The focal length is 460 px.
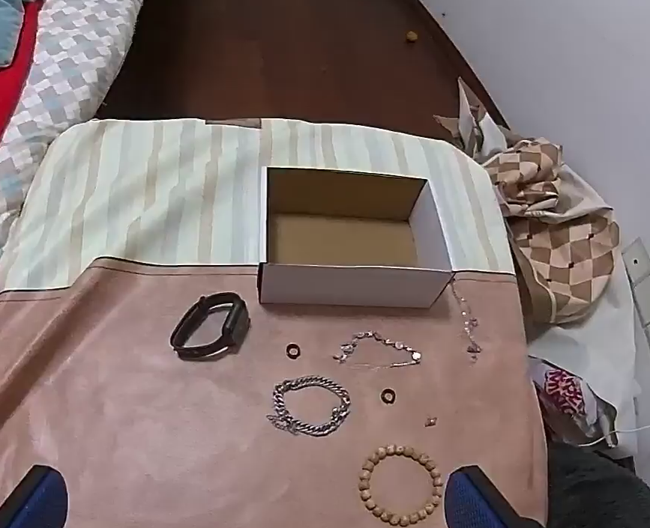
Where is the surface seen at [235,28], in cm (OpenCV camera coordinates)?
(-30.8, -93.2, 161.2)

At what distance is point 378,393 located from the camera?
412 millimetres

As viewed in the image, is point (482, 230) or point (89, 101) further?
point (89, 101)

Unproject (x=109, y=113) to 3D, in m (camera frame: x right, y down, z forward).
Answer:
(-0.630, -0.481, 1.238)

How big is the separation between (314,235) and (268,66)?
118.0 cm

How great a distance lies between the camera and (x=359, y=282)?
42.3 cm

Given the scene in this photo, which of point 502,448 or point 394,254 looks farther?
point 394,254

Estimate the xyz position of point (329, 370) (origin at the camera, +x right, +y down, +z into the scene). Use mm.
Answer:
(5, 98, 418)

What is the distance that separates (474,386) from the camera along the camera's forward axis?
0.433 metres

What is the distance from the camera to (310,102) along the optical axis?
1379 millimetres

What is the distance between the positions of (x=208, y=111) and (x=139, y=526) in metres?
1.206

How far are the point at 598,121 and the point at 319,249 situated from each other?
89.1 centimetres

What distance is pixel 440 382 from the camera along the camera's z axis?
1.411 feet

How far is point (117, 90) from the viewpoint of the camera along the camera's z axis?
130.8cm

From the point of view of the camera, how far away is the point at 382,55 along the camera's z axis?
5.359 feet

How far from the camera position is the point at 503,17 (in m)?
1.273

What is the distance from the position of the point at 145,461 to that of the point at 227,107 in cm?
117.3

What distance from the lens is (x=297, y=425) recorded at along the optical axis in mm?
381

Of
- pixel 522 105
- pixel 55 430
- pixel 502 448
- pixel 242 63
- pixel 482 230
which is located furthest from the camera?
pixel 242 63

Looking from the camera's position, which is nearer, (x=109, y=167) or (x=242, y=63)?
(x=109, y=167)

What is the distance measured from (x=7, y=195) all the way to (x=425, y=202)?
0.482m

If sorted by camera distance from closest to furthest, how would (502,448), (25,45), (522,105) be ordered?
(502,448) → (25,45) → (522,105)

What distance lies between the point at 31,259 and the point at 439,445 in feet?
1.507
